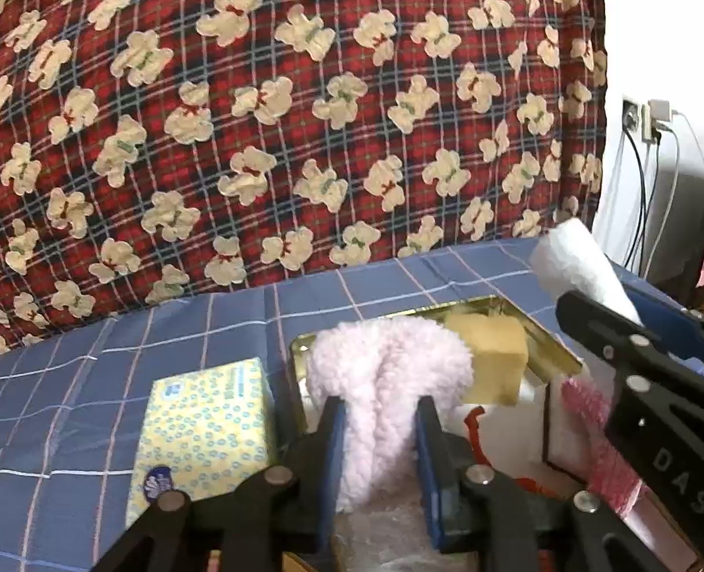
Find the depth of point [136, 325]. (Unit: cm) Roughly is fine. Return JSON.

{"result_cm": 41}

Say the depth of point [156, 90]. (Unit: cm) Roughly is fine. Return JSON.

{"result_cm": 32}

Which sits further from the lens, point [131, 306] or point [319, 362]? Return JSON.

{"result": "point [131, 306]"}

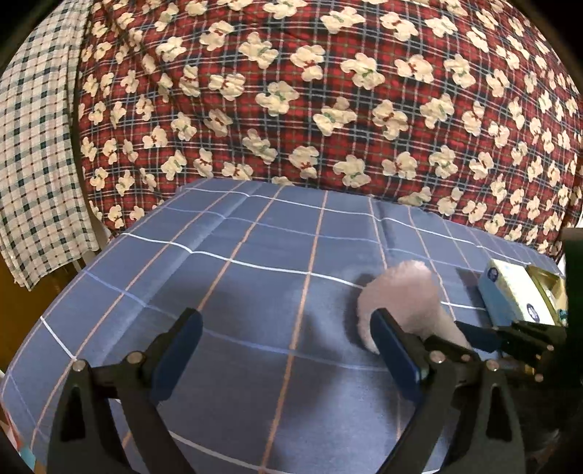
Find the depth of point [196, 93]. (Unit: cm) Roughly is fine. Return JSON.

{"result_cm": 35}

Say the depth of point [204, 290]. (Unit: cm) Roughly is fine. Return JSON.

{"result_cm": 20}

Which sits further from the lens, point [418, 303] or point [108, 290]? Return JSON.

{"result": "point [108, 290]"}

